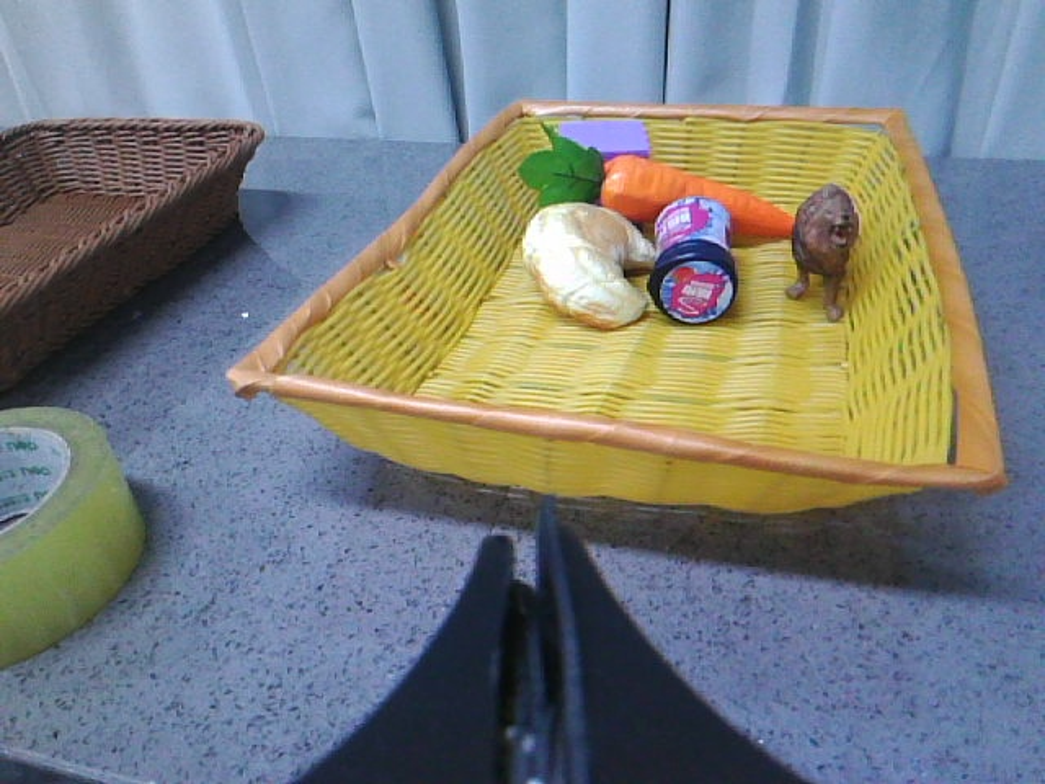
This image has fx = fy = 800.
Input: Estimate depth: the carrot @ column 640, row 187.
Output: Roughly 50.6 cm.
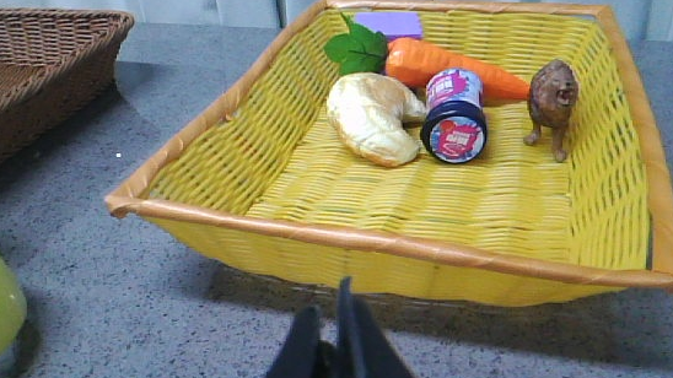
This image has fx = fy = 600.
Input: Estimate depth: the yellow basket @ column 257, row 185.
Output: Roughly 44.2 cm.
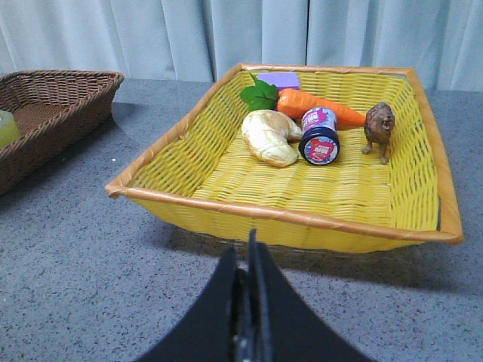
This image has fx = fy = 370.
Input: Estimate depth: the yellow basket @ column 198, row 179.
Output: Roughly 44.5 cm.
